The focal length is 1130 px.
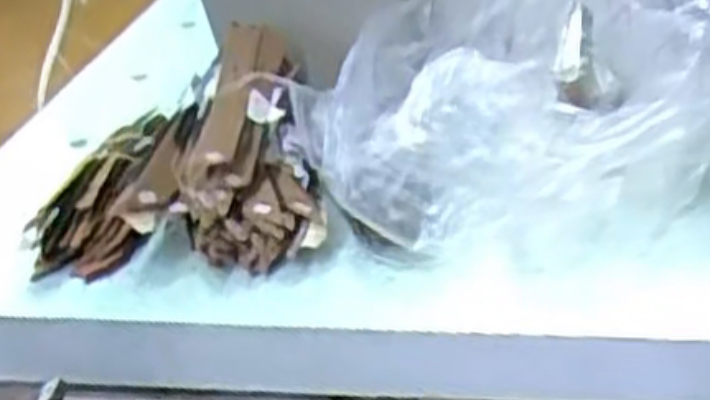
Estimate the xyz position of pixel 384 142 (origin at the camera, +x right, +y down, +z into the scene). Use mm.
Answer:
(13, -25, 493)

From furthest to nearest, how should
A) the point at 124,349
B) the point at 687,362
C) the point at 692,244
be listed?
the point at 692,244 > the point at 124,349 > the point at 687,362

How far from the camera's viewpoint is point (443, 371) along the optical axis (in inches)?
19.51

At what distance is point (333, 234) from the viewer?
22.32 inches

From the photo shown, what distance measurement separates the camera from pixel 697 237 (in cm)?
57.5

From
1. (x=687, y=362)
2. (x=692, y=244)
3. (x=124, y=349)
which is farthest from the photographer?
(x=692, y=244)

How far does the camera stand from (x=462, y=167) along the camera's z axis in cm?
48.2

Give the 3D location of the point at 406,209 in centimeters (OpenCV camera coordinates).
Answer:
(2.4, 0.5, 52.4)

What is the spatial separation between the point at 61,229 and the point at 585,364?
253mm

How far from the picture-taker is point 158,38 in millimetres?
742

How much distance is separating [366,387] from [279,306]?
6.5 cm

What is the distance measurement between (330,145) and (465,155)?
7.0cm

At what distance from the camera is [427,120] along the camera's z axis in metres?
0.465

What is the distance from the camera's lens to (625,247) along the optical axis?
544 millimetres

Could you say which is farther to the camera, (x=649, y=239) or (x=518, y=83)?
(x=649, y=239)

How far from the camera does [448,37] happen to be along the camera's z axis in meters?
0.616

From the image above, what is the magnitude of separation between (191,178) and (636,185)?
0.667ft

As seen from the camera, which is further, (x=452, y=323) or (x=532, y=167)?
(x=452, y=323)

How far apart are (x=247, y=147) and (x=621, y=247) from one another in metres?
0.188

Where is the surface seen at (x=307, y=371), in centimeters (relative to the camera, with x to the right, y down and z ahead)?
(-2.1, 7.7, 50.9)

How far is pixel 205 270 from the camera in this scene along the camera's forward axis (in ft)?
1.769

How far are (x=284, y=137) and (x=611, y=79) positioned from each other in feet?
0.678
